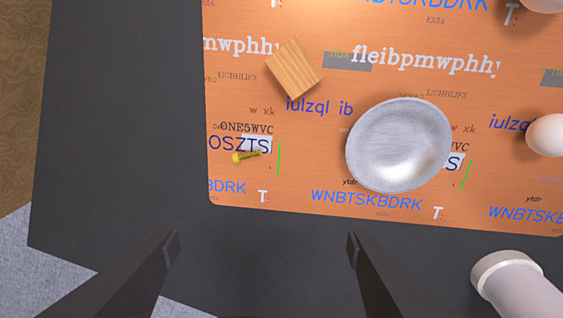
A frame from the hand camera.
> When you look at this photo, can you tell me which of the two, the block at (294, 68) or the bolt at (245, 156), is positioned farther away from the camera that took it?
the bolt
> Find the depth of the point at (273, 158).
35.4 cm, roughly.
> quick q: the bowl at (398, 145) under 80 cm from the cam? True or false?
true
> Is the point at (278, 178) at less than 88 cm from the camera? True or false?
true
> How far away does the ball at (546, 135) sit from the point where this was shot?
28.5 cm or so.
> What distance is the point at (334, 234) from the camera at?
The point at (334, 234) sits about 39.9 cm away.
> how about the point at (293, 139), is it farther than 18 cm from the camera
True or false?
true
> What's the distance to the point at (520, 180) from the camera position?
That's 34.7 cm.
